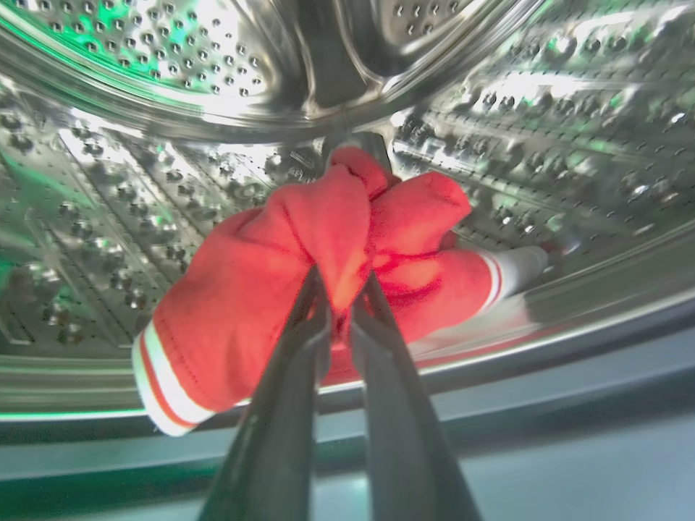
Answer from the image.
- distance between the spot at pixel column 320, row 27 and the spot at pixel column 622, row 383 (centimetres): 34.1
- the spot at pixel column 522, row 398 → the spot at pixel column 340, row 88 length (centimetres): 33.7
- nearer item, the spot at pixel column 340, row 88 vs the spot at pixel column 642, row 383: spot at pixel column 642, row 383
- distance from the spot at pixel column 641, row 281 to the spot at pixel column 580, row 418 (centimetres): 5.9
